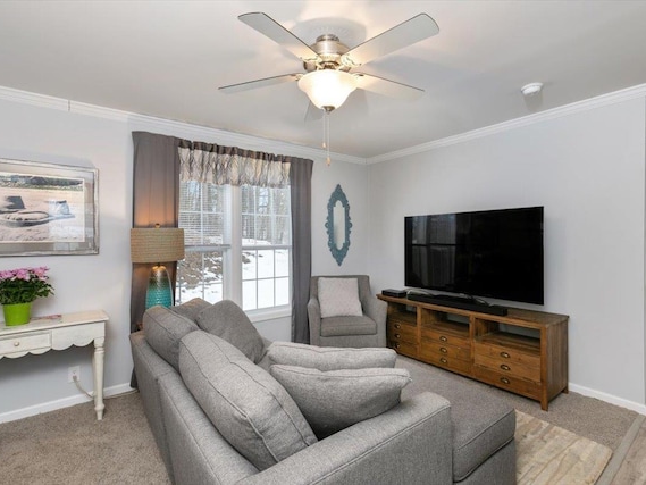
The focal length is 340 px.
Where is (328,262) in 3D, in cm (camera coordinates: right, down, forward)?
(8, 26, 433)

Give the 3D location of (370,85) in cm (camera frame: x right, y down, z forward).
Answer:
(26, -86, 187)

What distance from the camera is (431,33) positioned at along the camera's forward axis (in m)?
1.38

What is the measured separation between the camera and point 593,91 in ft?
8.30

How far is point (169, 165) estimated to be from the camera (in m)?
3.12

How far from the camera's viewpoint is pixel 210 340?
5.17 feet

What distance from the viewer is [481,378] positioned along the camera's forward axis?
299 cm

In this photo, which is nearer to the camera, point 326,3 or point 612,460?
point 326,3

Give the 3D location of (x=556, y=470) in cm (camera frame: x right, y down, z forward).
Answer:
(132, 128, 190)

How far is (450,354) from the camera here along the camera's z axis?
3.23m

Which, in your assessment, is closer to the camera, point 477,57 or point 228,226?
point 477,57

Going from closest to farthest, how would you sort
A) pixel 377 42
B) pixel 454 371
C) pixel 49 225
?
pixel 377 42, pixel 49 225, pixel 454 371

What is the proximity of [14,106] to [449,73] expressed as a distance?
3.13 meters

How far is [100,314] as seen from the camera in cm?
269

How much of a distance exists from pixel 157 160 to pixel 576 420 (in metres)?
3.89

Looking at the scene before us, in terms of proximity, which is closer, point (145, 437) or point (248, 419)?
point (248, 419)

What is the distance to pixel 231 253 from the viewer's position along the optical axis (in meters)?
3.60

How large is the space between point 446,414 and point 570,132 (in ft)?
8.85

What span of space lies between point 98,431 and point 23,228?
1565mm

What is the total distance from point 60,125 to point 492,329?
13.5ft

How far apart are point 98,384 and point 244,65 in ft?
8.02

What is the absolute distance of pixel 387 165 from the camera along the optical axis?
4447mm

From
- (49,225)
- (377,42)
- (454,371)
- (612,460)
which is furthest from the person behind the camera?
(454,371)
